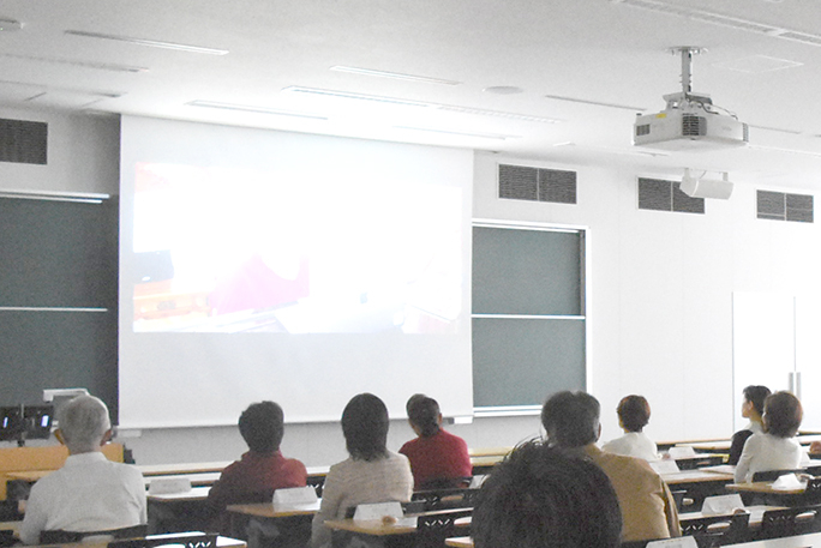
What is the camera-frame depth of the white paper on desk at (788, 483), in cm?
536.7
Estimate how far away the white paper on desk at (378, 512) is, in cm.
430.5
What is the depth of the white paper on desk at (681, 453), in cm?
724.2
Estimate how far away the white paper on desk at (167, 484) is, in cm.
522.7
